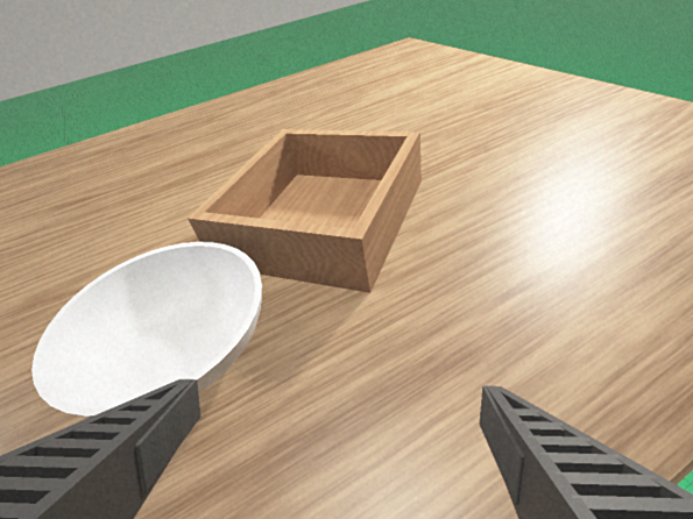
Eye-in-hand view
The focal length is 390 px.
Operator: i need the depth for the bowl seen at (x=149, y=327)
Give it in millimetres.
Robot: around 220 mm
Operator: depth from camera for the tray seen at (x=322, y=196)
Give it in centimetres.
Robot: around 30.0 cm
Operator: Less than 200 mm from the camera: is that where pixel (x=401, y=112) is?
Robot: no
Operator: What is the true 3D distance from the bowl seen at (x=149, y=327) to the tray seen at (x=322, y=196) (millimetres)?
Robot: around 148 mm
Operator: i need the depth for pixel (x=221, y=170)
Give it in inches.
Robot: around 14.4 in
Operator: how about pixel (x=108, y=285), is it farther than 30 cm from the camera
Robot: no
